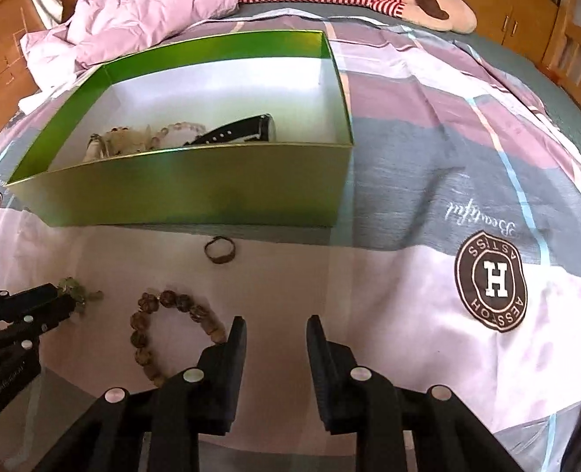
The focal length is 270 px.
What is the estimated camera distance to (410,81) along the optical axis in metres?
0.30

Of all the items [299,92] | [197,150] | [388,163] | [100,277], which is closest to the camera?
[197,150]

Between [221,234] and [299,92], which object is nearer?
[221,234]

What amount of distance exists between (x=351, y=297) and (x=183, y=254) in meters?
0.12

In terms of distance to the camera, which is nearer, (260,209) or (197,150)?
(197,150)

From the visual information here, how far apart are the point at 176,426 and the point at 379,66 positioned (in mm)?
444

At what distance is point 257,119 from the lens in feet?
0.69

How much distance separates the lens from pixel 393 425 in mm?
50

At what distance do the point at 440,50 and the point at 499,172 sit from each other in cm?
40.4

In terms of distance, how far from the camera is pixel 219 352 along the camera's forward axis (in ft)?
0.28

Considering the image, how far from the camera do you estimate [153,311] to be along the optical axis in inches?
6.05

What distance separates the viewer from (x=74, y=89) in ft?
1.10

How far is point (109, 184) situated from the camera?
14.4 cm

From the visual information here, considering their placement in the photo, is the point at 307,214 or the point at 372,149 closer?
the point at 307,214

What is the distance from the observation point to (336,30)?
1.434ft

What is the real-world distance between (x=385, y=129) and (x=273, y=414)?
25.9cm

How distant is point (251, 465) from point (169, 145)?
266 mm

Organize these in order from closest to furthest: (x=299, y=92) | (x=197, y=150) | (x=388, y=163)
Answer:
(x=197, y=150) < (x=388, y=163) < (x=299, y=92)

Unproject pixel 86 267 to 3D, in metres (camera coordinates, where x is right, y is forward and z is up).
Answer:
(-0.161, 0.169, -0.022)

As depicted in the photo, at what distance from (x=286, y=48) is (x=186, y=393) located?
0.31m

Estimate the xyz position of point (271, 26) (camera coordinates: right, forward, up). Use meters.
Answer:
(-0.032, 0.435, 0.436)

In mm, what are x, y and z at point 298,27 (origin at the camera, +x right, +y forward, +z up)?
(22, 431, 430)

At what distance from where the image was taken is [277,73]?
0.27 meters
